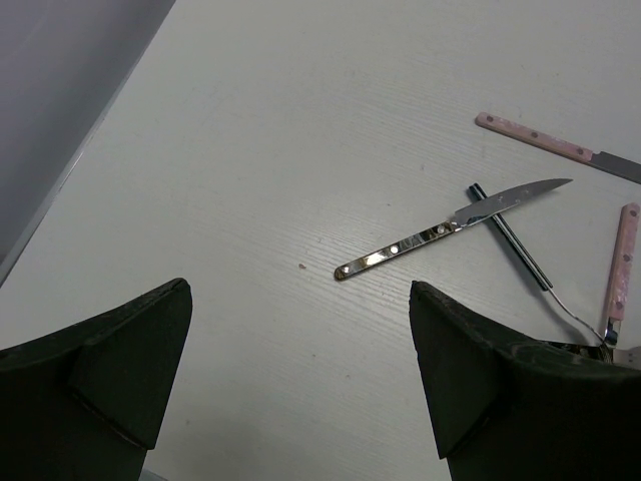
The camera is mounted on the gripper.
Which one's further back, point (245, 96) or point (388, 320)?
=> Point (245, 96)
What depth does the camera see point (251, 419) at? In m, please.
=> Roughly 0.329 meters
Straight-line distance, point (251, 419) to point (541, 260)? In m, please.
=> Roughly 0.295 meters
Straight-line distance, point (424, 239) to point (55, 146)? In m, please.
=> Roughly 0.380 meters
